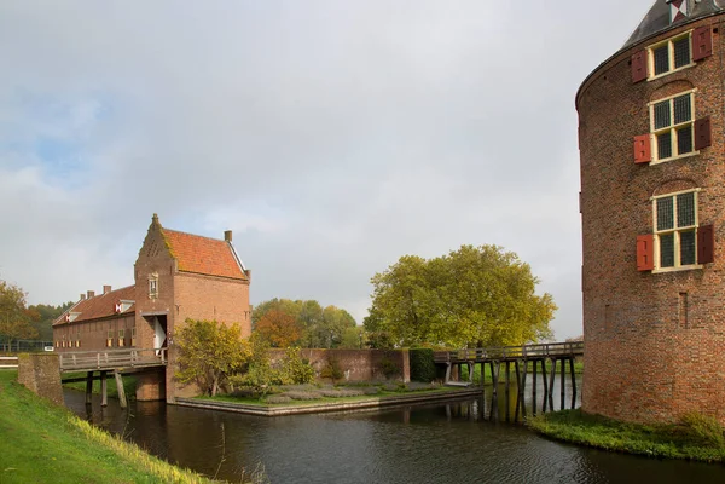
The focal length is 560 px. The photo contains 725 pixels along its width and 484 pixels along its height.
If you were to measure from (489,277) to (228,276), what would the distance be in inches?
641

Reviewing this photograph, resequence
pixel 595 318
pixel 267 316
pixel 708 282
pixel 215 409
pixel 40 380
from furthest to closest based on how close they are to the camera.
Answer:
pixel 267 316, pixel 215 409, pixel 40 380, pixel 595 318, pixel 708 282

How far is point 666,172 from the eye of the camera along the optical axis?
1520 centimetres

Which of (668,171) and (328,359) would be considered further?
(328,359)

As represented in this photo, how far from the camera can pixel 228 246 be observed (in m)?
34.3

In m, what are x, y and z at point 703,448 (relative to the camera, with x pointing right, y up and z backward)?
(8.18, -4.94, -13.32)

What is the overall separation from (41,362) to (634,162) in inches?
855

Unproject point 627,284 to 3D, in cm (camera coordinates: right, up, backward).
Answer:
(760, -123, -1593)

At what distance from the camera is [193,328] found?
27.6 meters

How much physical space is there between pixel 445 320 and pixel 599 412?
64.2 feet

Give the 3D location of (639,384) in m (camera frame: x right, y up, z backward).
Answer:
(7.64, -3.91, -15.30)

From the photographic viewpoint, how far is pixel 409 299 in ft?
127

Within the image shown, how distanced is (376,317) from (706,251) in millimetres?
28756

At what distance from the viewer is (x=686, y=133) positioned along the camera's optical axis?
589 inches

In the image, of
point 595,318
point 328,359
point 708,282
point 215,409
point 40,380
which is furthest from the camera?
point 328,359

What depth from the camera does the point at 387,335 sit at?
38531 millimetres

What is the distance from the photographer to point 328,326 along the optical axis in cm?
7106

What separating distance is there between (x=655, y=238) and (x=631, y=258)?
92cm

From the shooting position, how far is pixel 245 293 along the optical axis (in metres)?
32.9

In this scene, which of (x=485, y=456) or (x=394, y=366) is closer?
(x=485, y=456)

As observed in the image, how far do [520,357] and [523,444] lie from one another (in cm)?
1096

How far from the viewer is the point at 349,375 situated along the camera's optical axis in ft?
106

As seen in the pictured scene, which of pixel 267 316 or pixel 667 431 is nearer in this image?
pixel 667 431
